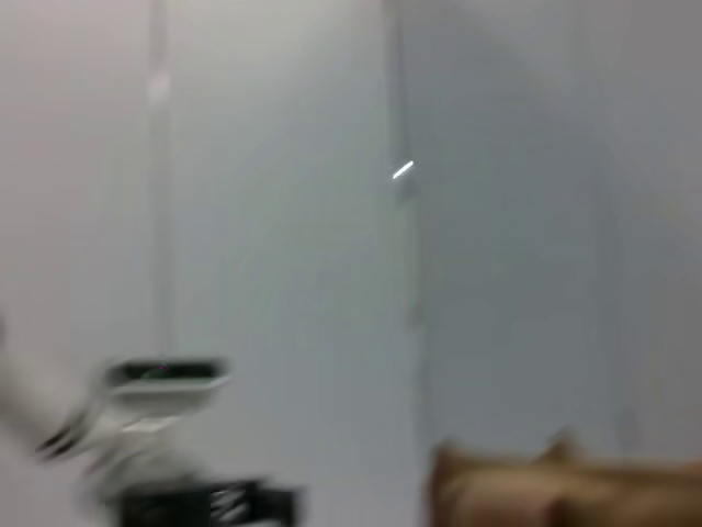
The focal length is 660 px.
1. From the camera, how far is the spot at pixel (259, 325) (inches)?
Around 37.4in.
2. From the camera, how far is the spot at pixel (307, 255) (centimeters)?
Around 99.5cm.
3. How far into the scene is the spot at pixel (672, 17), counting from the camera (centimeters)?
Around 69.3cm.
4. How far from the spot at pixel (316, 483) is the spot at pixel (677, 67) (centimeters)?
Around 70.5cm.
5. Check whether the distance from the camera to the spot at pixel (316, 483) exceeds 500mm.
Yes.
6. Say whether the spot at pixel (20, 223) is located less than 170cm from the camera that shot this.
Yes.
